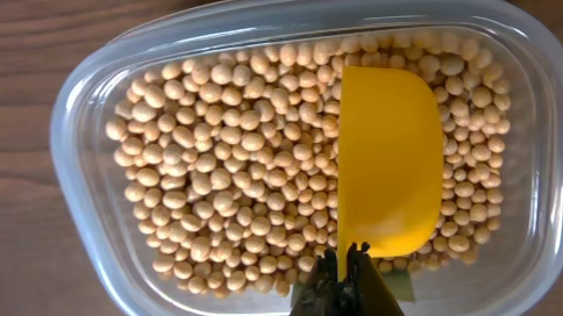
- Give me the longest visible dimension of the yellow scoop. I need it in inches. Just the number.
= 2.3
